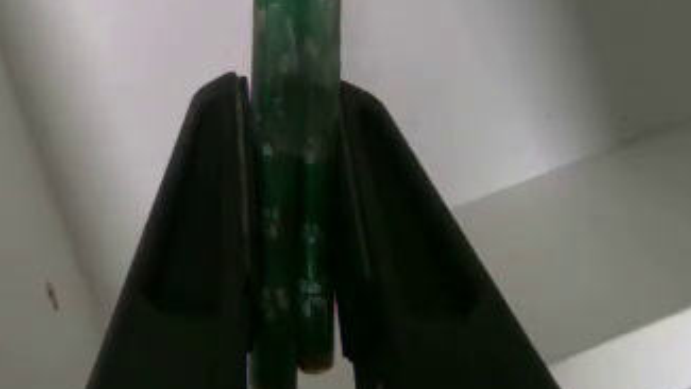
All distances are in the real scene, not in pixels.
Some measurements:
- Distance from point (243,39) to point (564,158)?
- Approximately 14.8 centimetres.
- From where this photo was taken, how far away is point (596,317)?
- Maybe 18.1 centimetres.
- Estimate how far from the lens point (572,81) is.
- Maybe 31.2 centimetres.
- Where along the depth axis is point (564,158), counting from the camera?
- I'd say 31.6 centimetres.
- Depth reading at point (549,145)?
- Its depth is about 31.4 centimetres.
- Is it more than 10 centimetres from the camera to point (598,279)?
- Yes.
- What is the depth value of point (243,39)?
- Its depth is about 27.9 centimetres.
